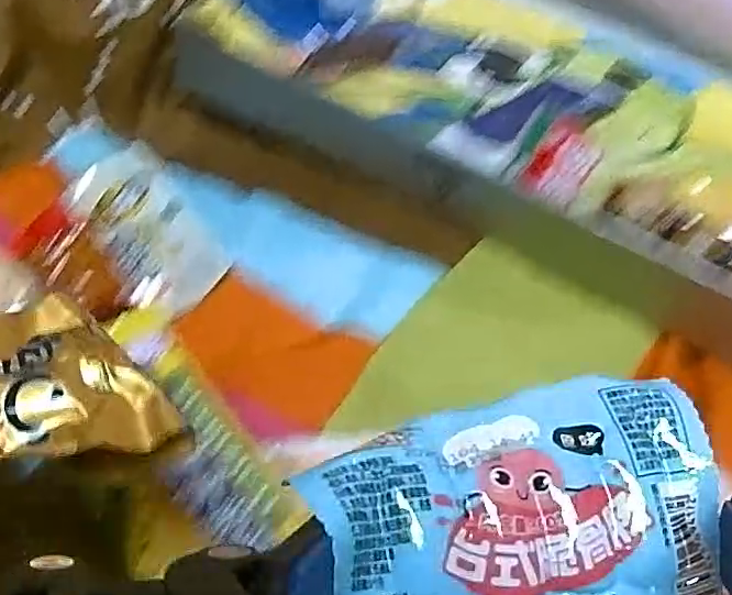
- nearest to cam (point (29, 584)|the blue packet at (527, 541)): Point (29, 584).
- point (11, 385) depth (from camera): 15.7 cm.
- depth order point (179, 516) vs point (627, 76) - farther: Point (627, 76).
